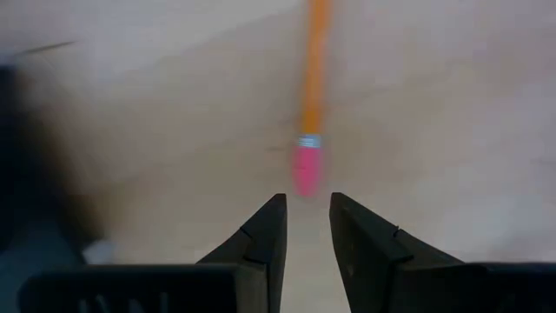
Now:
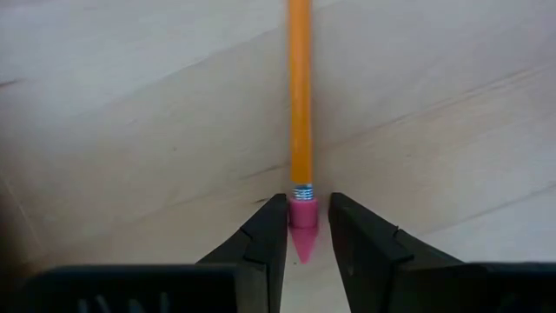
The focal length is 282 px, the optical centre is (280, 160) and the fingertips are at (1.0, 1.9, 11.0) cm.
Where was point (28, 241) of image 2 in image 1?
[82, 177]
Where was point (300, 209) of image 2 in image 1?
[309, 153]
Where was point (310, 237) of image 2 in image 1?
[315, 176]
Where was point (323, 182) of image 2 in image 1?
[329, 133]
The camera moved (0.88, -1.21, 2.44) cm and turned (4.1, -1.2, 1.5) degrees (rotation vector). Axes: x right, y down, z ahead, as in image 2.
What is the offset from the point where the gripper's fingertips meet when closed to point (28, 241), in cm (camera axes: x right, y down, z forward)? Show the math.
In image 1: (82, 177)
Lens distortion: small
Without the rotation = (82, 177) rotated by (-4.1, 1.2, -1.5) degrees = (90, 202)
Disparity in x = 90 - 28 = 62 px
Pixels from centre = 90 - 280 = -190 px
Depth = (focal length * move right - pixels from centre * move ahead) / disparity = (282 * 0.88 - (-190) * 2.44) / 62 = (248.16 - (-463.6)) / 62 = 711.76 / 62 = 11.5 cm
Right of the camera ≈ -10.4 cm
Down from the camera ≈ 3.4 cm
Offset = (right, down, depth) - fingertips = (-10.4, 3.4, 11.5) - (1.0, 1.9, 11.0) = (-11.4, 1.5, 0.5) cm
Would the fingertips close on that exact spot? no
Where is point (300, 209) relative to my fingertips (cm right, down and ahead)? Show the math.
In image 1: (309, 153)
Lens distortion: small
Without the rotation = (309, 153) rotated by (-4.1, 1.2, -1.5) degrees = (315, 172)
Disparity in y = 172 - 209 = -37 px
Pixels from centre = 172 - 160 = 12 px
Depth = (focal length * move down - pixels from centre * move ahead) / disparity = (282 * (-1.21) - 12 * 2.44) / (-37) = (-341.22 - 29.28) / (-37) = -370.5 / (-37) = 10.0 cm
Right of the camera = (x - centre x) * depth / focal length = (300 - 280) * 10.0 / 282 = 0.7 cm
Down from the camera = (y - centre y) * depth / focal length = (209 - 160) * 10.0 / 282 = 1.7 cm
Offset = (right, down, depth) - fingertips = (0.7, 1.7, 10.0) - (1.0, 1.9, 11.0) = (-0.3, -0.2, -1.0) cm
Would the fingertips close on that exact spot? yes
